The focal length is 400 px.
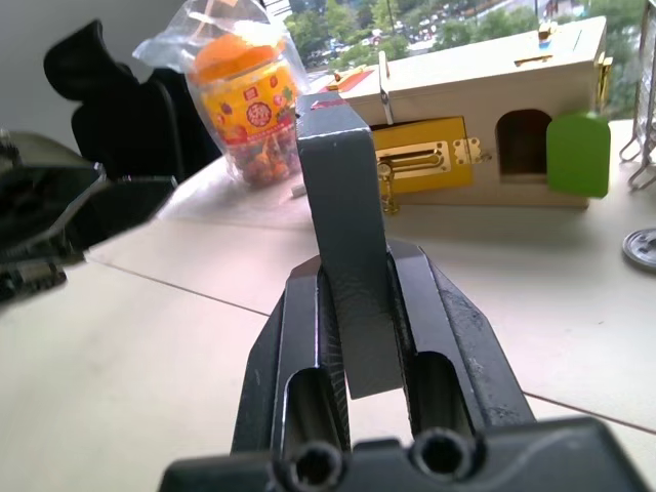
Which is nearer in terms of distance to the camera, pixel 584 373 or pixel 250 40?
pixel 584 373

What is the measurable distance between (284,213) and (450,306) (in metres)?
0.463

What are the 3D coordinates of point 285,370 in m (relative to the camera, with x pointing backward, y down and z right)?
(-0.064, 0.020, -0.007)

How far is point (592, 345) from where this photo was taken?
245 mm

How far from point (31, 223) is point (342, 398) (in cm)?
17.9

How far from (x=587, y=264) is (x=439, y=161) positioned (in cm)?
14.7

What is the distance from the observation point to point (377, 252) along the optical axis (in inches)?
3.37

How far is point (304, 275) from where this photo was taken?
8.7 cm

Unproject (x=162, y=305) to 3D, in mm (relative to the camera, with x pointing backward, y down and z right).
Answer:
(-417, 65, -174)

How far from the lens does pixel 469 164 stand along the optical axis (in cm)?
35.5

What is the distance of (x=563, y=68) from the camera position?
0.280 m

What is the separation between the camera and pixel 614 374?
0.750 ft

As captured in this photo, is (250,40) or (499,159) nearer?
(499,159)

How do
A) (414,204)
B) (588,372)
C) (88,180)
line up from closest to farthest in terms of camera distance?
(88,180) → (588,372) → (414,204)

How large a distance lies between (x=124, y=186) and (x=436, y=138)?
0.257 meters

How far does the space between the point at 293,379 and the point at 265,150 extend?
55.4cm

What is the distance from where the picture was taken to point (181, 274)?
1.533ft

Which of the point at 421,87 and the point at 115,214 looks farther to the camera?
the point at 421,87

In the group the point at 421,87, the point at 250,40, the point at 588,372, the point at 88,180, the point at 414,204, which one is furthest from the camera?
the point at 250,40

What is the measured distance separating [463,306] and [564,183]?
0.995 ft

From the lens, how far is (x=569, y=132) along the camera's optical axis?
29.4 cm

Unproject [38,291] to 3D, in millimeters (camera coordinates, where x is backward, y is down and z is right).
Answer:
(-211, 26, -155)

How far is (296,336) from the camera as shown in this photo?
7.0cm
